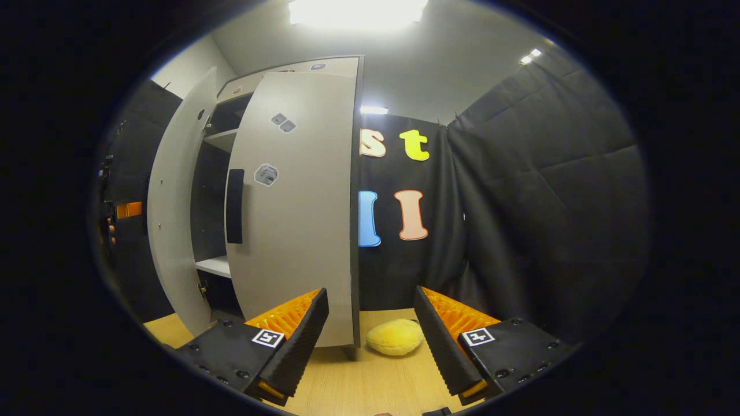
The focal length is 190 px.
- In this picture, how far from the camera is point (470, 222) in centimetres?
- About 96.4 cm.
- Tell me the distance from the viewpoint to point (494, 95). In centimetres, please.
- About 65.3 cm.
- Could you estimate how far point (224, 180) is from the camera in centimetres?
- About 54.1 cm.
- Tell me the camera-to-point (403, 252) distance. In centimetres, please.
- About 99.0 cm.
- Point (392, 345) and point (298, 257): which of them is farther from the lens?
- Point (392, 345).
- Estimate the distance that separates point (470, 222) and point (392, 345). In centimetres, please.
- About 83.9 cm.
